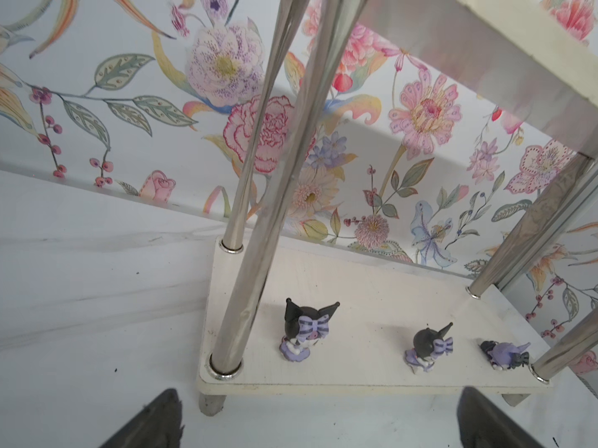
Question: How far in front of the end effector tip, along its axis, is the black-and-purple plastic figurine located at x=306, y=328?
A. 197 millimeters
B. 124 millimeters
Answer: B

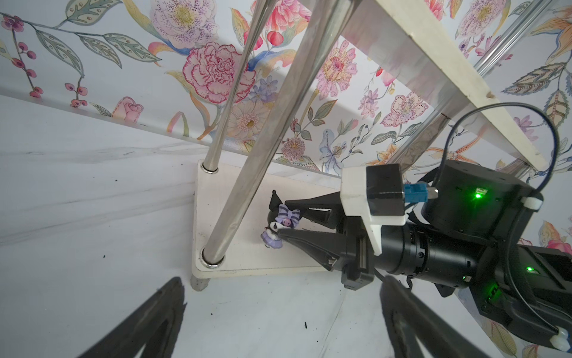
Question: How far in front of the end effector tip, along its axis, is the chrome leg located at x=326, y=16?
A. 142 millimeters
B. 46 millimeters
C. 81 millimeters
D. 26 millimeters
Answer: C

